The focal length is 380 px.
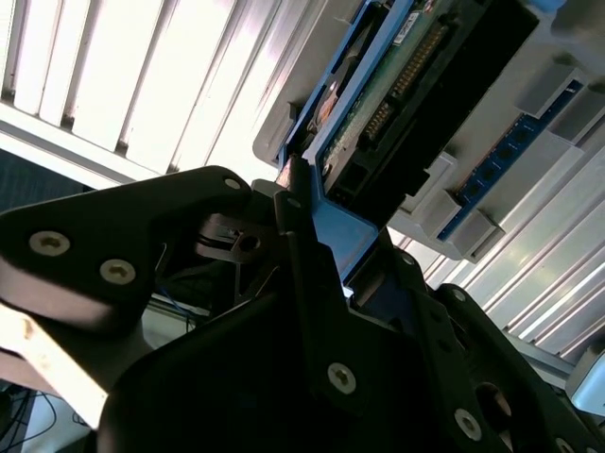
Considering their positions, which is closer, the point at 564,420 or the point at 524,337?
the point at 564,420

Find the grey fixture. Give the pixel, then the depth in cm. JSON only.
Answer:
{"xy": [567, 66], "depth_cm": 23.3}

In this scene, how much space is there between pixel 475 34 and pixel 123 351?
112mm

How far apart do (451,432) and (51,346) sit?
2.72 inches

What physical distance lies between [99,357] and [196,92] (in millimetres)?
230

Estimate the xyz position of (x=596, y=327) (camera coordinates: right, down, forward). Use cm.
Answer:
(30.4, 10.6, 38.1)

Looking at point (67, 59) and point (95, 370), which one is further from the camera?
point (67, 59)

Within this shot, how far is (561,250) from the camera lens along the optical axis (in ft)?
1.089

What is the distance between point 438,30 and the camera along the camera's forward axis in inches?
4.02

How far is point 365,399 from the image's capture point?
0.063 m

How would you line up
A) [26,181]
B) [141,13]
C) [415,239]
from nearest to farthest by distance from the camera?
[141,13] → [415,239] → [26,181]

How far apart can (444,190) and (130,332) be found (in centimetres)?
26.8

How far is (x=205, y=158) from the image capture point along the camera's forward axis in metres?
0.283

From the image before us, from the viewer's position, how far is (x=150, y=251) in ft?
0.246

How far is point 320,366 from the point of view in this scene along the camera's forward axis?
6.4 cm

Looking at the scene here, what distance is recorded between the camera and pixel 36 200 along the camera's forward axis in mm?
1202

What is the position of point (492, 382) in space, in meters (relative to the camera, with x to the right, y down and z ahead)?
(0.048, 0.040, 0.093)

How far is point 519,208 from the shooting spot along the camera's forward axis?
0.309 metres

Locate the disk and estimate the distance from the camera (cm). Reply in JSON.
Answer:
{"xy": [397, 105], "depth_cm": 11.1}
